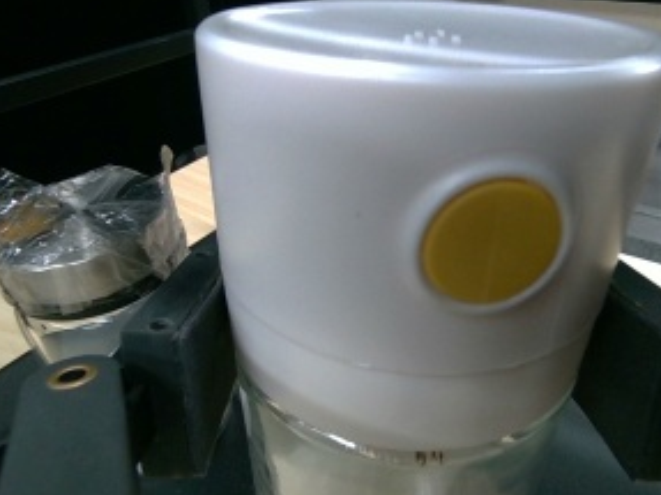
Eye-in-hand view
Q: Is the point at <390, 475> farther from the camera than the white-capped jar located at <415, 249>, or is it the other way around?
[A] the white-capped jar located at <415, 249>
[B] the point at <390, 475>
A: B
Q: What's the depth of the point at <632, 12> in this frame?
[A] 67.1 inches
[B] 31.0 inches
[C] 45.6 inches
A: C
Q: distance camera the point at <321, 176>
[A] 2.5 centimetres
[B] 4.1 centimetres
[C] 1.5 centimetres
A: B
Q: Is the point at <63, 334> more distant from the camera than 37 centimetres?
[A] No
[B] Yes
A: A
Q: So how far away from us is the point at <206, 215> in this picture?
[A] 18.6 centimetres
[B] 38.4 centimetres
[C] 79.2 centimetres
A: B
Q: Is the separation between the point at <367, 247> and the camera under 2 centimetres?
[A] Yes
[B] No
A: B
